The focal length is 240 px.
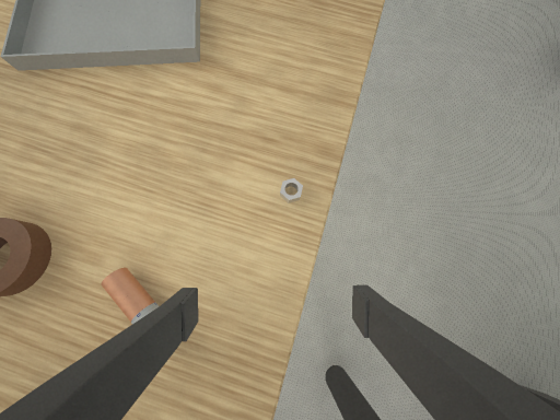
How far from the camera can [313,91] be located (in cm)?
26.6

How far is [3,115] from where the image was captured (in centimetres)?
25.2

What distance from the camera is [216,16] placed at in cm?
29.1

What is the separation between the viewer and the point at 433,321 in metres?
1.06

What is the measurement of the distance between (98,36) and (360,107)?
4.227 ft

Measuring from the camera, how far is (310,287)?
3.561ft

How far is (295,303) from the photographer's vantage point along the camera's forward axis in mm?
209

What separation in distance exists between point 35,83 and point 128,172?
15.4 cm

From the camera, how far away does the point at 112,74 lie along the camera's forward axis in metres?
0.27

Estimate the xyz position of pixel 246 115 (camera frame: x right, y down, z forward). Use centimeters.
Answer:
(-3.5, -9.9, 25.7)

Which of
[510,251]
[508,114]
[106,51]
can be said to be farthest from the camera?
[508,114]

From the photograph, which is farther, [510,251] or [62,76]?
[510,251]

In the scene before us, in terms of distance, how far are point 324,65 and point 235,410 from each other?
340 mm

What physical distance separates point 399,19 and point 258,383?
200.1 centimetres

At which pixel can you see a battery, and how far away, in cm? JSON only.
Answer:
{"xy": [129, 294], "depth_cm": 19.0}

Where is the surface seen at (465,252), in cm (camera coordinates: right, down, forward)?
(86.2, 19.6, 113.8)

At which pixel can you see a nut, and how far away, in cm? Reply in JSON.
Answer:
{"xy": [295, 186], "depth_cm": 23.2}

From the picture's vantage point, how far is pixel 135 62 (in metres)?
0.27

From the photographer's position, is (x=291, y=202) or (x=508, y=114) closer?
(x=291, y=202)
